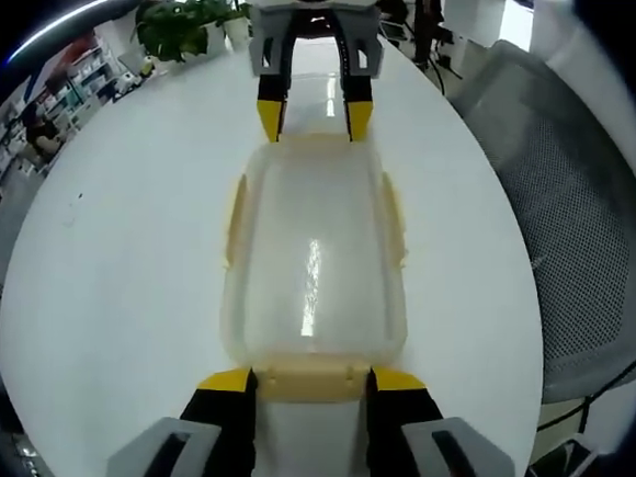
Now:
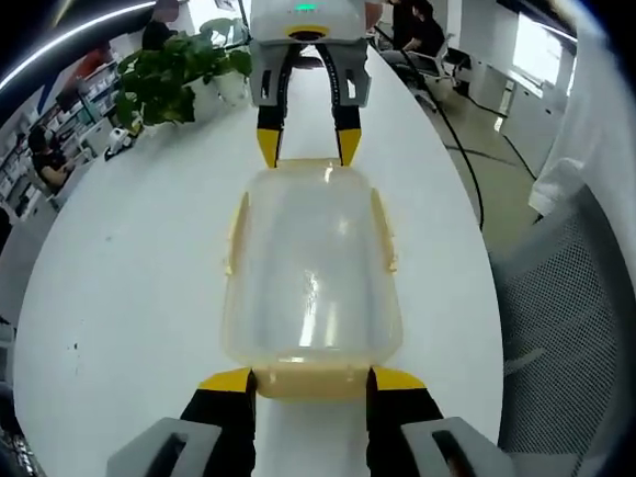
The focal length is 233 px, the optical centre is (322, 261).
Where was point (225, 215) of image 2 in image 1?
[243, 81]
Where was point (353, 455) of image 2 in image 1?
[362, 167]
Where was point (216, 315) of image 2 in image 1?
[236, 113]
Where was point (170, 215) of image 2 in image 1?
[192, 94]
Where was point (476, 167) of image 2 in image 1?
hidden
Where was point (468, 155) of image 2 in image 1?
hidden
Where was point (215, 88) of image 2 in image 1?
[224, 31]
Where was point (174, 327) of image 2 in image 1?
[195, 130]
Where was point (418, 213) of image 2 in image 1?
[386, 73]
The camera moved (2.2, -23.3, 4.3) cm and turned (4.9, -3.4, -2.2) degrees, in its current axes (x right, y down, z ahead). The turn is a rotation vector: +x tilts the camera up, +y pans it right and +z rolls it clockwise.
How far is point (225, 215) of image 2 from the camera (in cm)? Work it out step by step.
Match in image 1: (243, 81)
Lens distortion: too large to triangulate
Depth ≈ 29.2 cm
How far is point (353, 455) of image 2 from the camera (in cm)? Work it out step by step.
Match in image 1: (362, 167)
Lens distortion: too large to triangulate
Depth ≈ 15.0 cm
